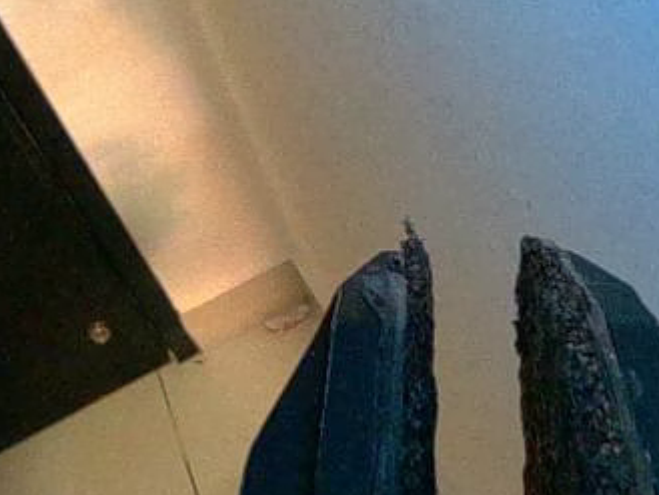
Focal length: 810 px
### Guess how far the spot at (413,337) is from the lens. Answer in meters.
0.090 m

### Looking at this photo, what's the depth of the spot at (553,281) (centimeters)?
9.6 cm

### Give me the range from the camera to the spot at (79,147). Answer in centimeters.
96.4 cm

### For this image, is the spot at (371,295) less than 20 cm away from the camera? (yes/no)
yes

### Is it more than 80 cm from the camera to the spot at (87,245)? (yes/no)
yes

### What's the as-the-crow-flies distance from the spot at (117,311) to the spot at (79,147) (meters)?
0.240 m

